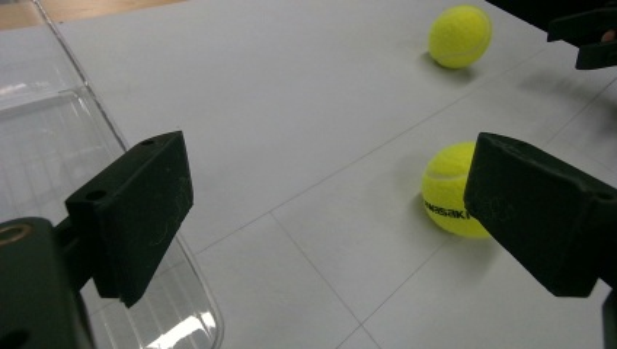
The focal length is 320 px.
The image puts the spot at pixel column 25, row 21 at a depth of 0.35 m.
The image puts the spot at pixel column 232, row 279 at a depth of 0.18 m.
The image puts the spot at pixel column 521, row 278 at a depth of 0.22 m.
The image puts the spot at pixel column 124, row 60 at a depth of 0.29 m.
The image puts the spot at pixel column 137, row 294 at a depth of 0.07 m.
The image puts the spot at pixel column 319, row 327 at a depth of 0.18 m.
